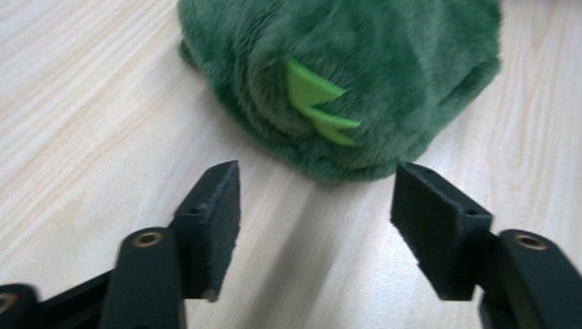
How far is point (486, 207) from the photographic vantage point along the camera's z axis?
153 millimetres

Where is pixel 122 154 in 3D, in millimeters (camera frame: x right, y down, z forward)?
(-82, -5, 144)

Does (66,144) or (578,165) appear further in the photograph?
(578,165)

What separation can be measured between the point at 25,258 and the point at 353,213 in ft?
0.465

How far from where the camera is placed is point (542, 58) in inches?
8.05

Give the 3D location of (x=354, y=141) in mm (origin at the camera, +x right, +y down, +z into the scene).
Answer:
(26, -9, 120)

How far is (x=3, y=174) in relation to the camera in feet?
0.440

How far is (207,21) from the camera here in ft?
0.439

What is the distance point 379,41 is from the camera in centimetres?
10.7

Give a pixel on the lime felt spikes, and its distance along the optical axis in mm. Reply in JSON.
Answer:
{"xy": [302, 89], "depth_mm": 111}

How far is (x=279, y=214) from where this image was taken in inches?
5.52

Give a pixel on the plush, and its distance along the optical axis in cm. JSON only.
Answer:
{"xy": [343, 76], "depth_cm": 10.8}

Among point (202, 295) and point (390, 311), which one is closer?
point (202, 295)

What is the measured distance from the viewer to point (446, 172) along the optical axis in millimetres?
159

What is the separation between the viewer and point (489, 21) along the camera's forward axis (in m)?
0.129

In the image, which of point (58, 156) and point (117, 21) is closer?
point (58, 156)

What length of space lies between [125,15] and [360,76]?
15.7cm

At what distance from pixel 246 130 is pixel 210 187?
0.239 ft

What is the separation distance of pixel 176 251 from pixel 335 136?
0.078 m
